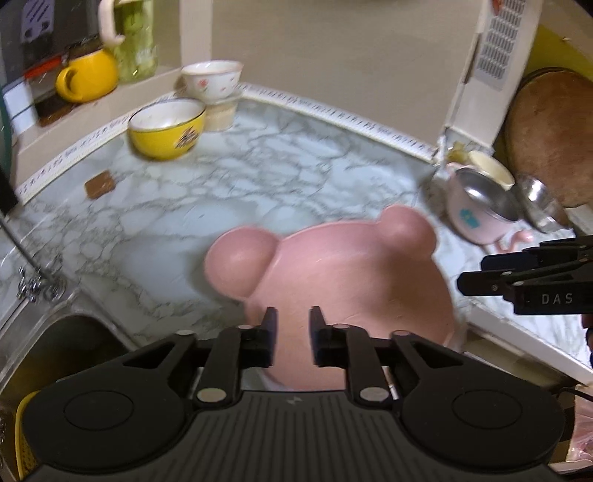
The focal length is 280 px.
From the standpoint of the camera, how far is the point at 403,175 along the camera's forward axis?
457 millimetres

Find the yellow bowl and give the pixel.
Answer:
[167,128]

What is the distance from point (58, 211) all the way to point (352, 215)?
463 mm

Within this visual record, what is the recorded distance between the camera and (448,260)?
348mm

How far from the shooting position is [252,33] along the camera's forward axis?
1.342 feet

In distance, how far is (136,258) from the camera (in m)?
0.297

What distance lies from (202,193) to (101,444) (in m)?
0.374

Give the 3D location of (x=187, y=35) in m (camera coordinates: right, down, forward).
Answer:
(-0.208, -0.416, 0.399)

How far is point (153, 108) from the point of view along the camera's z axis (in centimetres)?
41.4

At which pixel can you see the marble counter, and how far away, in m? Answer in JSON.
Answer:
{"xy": [259, 163], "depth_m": 0.437}

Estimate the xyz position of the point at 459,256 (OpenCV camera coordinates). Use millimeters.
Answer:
(241, 14, 354)

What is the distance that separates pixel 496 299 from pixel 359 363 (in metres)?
0.359

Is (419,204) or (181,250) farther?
(419,204)

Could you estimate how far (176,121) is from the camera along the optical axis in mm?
449

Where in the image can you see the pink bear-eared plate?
(345, 282)

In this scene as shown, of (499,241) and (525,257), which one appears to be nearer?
(525,257)

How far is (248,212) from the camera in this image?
1.189 feet

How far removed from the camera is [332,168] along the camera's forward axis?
45.1 centimetres

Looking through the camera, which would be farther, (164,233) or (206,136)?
(206,136)

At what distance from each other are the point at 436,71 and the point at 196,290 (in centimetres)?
44.8

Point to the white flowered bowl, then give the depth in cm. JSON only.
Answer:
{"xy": [211, 80], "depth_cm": 39.8}
